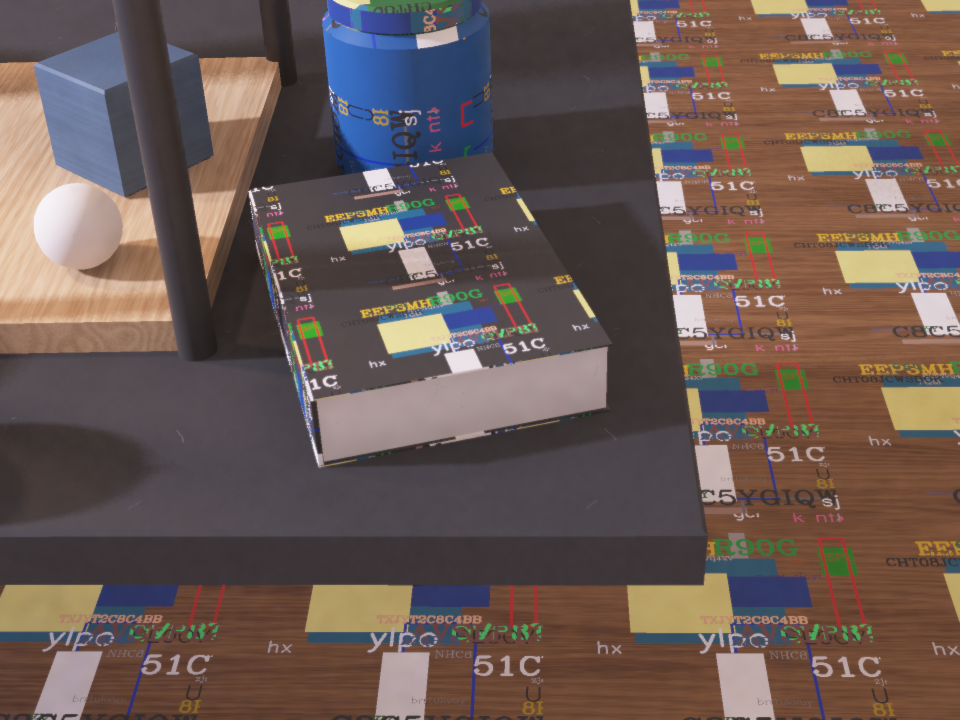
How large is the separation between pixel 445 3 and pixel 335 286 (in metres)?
0.178

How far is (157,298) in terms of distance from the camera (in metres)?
0.666

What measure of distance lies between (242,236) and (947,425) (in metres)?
1.204

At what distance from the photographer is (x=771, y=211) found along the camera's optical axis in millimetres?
2165

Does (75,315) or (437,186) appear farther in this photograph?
(437,186)

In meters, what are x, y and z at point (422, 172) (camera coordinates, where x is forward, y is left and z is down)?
(0.722, 0.029, -0.095)

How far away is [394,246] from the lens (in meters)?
0.662

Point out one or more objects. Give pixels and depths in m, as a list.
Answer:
- block [106, 115]: 0.721 m
- ball [78, 226]: 0.663 m

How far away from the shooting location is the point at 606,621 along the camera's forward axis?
1470 mm

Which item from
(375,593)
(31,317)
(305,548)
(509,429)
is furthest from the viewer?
(375,593)

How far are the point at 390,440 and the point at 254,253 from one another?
18.3cm

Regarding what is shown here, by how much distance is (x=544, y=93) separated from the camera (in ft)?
2.887

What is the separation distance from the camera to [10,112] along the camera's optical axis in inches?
33.14

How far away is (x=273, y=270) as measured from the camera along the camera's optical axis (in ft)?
2.132

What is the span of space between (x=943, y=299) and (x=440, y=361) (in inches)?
59.67

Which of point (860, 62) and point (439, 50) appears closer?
point (439, 50)

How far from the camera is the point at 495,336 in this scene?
0.598m

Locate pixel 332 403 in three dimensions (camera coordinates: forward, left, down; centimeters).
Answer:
(57.2, 5.9, 1.8)
